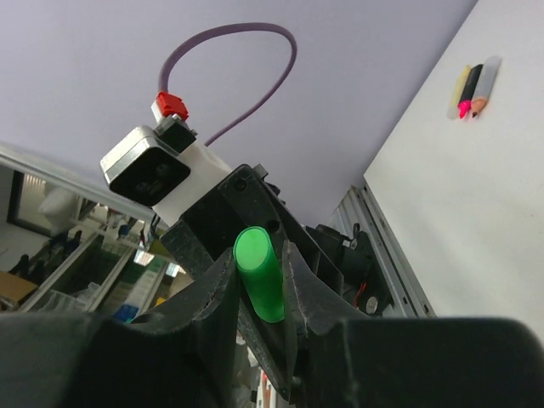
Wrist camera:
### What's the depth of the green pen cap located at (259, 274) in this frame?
Roughly 128 mm.

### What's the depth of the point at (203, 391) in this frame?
Roughly 66 mm.

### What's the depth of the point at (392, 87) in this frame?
Roughly 722 mm.

